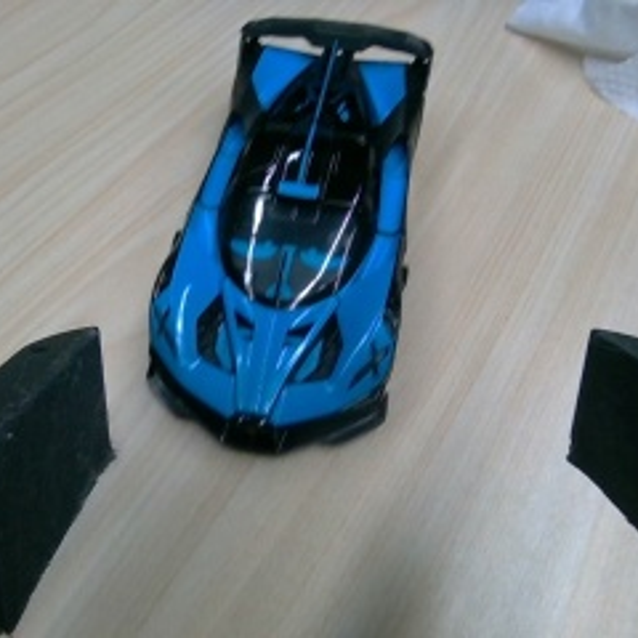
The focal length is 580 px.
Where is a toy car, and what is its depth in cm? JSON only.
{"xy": [283, 272], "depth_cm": 15.6}
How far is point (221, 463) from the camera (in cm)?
15.2
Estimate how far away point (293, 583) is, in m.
0.14
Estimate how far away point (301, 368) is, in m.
0.15
